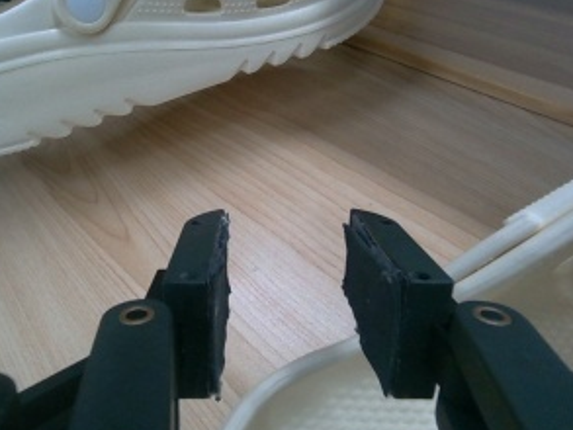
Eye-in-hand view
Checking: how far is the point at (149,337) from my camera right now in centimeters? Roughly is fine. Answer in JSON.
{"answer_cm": 6}
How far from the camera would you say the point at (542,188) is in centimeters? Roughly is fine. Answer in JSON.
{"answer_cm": 23}
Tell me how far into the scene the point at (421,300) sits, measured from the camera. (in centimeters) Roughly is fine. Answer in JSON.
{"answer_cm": 8}
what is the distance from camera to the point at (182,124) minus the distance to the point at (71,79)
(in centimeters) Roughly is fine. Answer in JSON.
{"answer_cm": 9}
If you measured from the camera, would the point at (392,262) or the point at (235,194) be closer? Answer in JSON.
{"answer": "point at (392,262)"}
